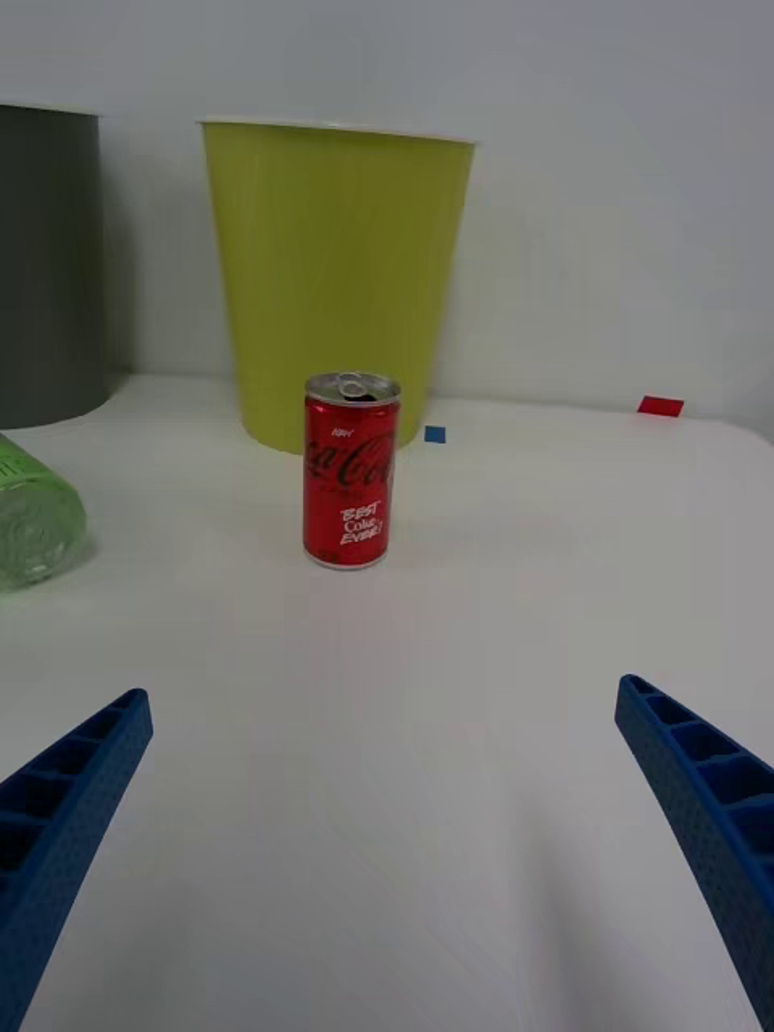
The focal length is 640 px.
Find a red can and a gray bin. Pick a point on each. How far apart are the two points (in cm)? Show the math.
Red can: pixel (350, 431), depth: about 32.6 cm
Gray bin: pixel (52, 292), depth: about 49.0 cm
Offset in the image plane: about 27.6 cm
Depth offset = 49.0 - 32.6 = 16.4 cm
Straight-line distance = sqrt(offset in the image plane^2 + depth offset^2) = sqrt(27.6^2 + 16.4^2) = 32.1 cm
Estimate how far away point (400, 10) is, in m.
0.499
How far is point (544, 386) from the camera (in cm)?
65.7
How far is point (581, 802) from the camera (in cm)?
24.8
